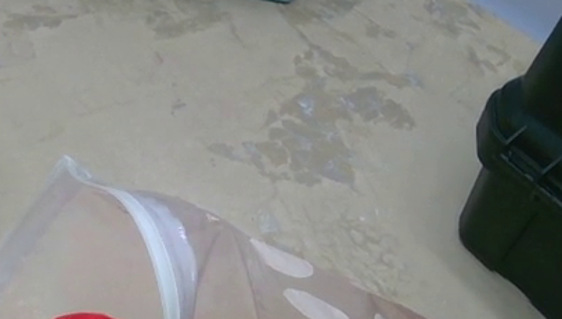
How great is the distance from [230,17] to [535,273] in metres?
0.37

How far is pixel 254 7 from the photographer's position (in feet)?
2.05

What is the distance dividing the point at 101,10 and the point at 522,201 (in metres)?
0.43

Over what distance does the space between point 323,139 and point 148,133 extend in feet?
0.47

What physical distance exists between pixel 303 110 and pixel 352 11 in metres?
0.16

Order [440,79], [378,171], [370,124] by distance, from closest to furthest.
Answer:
[378,171] < [370,124] < [440,79]

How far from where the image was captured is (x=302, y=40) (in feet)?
1.95

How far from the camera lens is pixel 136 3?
61.5 cm

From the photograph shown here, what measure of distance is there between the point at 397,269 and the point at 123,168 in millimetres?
216

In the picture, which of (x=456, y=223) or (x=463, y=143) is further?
(x=463, y=143)

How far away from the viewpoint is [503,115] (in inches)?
14.31

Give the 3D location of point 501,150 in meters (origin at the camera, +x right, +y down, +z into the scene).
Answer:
(0.118, -0.004, 0.354)

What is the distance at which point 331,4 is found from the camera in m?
0.64

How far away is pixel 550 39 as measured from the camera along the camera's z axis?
1.111 feet

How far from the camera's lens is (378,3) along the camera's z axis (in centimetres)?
64.8

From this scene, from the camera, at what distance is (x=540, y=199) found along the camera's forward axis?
0.34 m

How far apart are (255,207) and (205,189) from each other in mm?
41

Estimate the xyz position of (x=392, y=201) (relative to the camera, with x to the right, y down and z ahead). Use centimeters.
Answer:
(8.0, 3.2, 46.6)

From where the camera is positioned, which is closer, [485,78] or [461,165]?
[461,165]

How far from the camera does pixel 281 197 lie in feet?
1.50

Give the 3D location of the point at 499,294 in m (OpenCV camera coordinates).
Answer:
(0.142, 0.090, 0.420)

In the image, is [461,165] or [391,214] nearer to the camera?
[391,214]

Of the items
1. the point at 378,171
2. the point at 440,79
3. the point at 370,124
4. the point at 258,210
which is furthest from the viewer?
the point at 440,79
